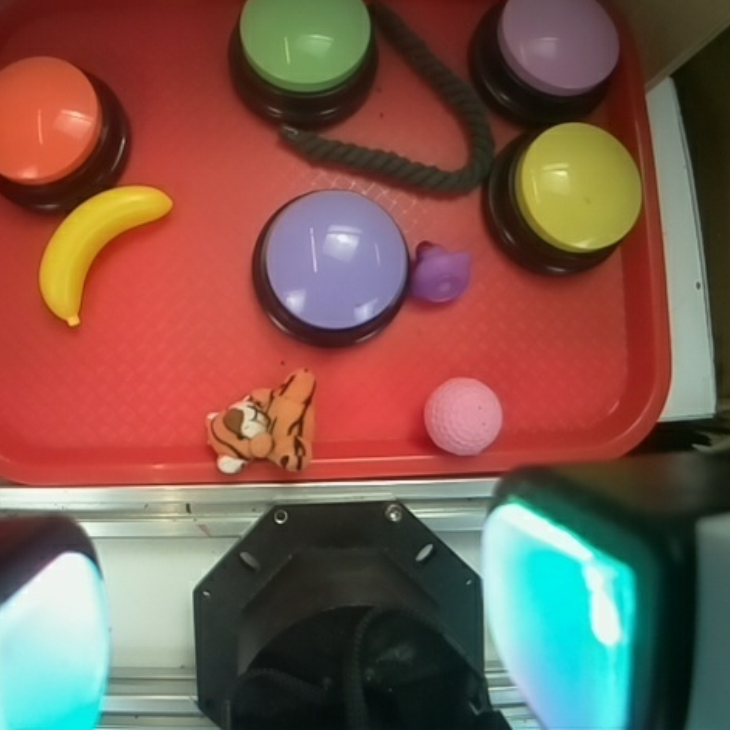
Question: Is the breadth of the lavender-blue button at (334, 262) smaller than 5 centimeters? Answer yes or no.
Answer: No.

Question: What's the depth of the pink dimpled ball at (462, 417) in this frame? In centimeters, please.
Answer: 26.8 centimeters.

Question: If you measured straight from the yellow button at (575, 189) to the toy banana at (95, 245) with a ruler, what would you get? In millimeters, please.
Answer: 265 millimeters.

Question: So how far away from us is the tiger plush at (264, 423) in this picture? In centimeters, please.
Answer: 27.5 centimeters.

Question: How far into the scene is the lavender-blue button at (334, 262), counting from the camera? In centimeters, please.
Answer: 26.7 centimeters.

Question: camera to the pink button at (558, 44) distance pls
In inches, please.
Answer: 10.5 inches.

